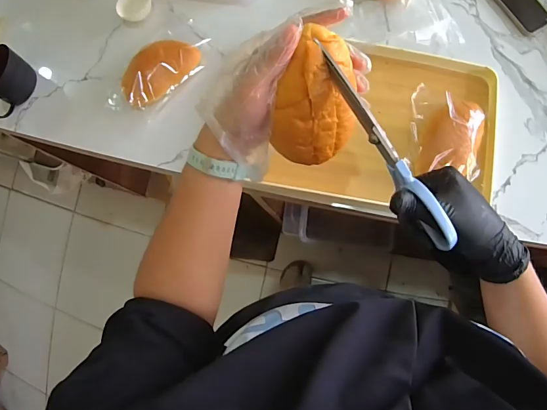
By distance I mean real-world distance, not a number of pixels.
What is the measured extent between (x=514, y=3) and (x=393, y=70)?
0.27 metres

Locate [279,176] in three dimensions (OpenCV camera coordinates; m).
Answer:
(0.007, -0.037, 0.525)

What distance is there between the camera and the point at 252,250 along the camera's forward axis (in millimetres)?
1029

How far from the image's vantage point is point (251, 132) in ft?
1.08

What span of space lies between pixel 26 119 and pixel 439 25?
27.44 inches

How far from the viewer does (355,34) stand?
0.55m

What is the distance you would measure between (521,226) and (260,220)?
789mm

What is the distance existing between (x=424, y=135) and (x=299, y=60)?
26.5 cm

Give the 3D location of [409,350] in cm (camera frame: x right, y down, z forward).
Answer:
(8.5, 9.6, 24.1)

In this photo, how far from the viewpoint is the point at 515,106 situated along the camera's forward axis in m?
0.51

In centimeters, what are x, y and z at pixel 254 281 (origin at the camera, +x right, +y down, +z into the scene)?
(-6.6, 25.5, 133.8)

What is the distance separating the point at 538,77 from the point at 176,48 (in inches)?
22.10

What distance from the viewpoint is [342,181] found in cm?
52.2

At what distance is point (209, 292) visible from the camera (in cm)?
39.3

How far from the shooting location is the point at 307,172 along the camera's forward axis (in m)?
0.52

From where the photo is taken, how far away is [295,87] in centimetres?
29.4

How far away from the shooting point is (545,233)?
477 mm

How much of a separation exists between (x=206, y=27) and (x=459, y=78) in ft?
1.30
